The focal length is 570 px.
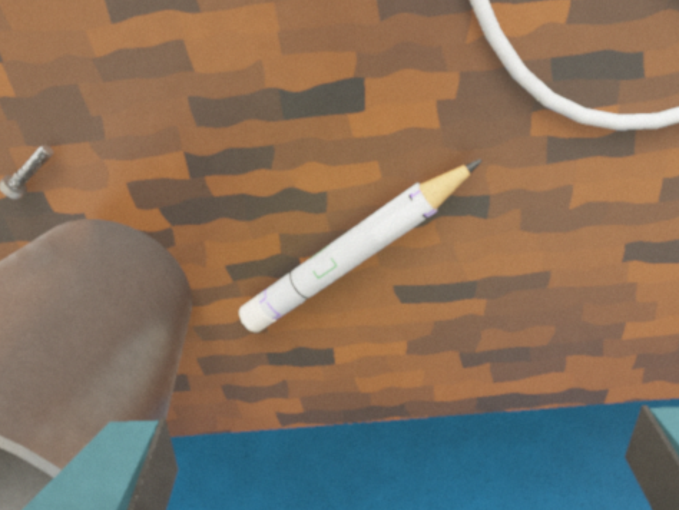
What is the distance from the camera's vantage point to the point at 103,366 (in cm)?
14.2

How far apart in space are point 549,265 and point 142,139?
143mm

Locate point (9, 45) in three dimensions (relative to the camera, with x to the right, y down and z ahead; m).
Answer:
(-0.096, -0.061, 0.172)

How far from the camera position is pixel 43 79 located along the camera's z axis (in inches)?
6.97

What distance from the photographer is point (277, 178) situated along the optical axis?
18.9 centimetres

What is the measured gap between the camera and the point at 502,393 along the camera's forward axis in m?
0.231

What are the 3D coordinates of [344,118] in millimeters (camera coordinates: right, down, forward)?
(2, -42, 178)

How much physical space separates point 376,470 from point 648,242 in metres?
0.517

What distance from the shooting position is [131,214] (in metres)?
0.198

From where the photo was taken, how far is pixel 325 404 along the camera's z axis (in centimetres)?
23.8

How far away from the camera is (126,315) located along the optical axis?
16.2 centimetres

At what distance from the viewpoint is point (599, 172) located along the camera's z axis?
7.17 inches

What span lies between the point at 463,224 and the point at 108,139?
0.118 metres
